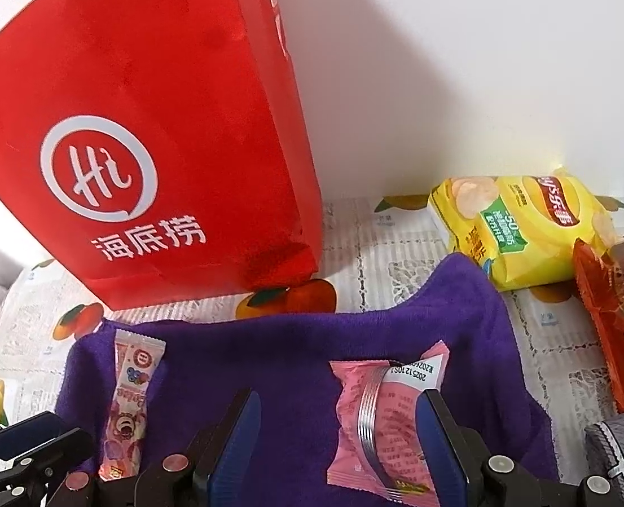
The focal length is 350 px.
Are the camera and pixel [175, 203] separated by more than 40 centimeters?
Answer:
no
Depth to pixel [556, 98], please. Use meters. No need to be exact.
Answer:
about 0.24 meters
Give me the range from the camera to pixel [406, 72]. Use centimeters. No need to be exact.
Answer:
about 25 centimeters
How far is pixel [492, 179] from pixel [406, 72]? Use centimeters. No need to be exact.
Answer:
about 11 centimeters
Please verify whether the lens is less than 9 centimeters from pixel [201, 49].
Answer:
no
